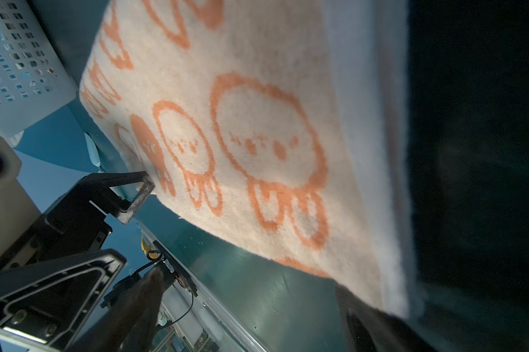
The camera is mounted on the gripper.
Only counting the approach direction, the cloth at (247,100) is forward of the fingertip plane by 0.3 inches.
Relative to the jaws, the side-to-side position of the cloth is 0.1 inches to the right.
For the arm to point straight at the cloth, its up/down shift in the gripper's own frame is 3.0 inches up.
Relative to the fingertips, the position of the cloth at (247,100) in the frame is higher.
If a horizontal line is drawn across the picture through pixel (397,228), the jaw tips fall below it.
